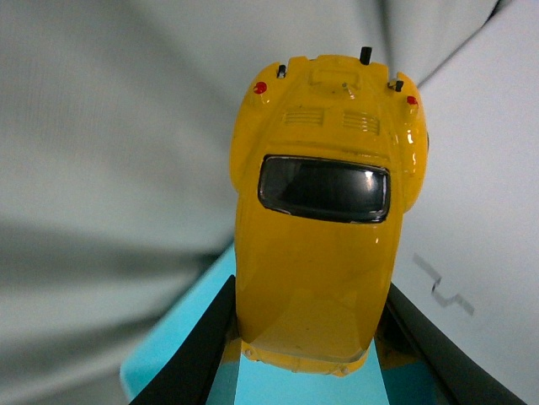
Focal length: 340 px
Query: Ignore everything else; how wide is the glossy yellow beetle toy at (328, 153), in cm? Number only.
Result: 3
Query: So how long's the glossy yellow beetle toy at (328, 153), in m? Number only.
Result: 0.08
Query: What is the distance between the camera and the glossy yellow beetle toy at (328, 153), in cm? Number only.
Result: 7
